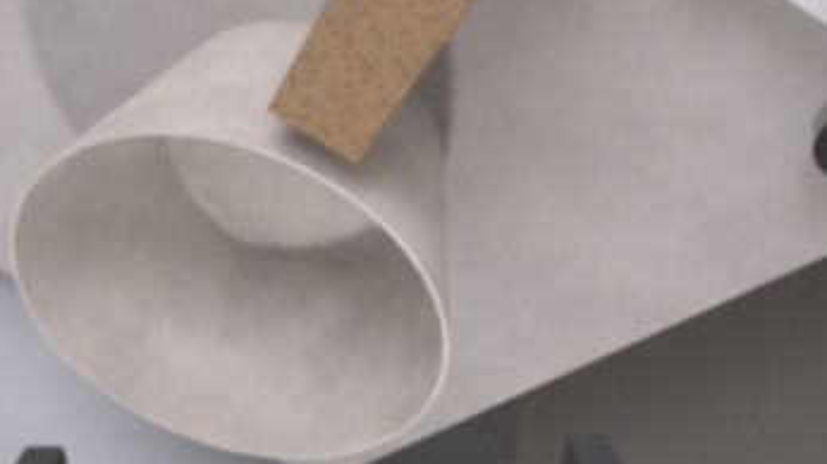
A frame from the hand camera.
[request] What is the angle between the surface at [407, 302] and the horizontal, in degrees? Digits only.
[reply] 81
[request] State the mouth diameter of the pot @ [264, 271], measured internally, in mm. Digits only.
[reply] 207
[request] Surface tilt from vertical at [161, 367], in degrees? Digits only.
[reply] 8
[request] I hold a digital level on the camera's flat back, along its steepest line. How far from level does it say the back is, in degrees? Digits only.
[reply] 41
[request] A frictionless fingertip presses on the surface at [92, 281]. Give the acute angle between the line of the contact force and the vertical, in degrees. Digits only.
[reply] 81
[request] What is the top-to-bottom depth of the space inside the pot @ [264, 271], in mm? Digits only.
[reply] 135
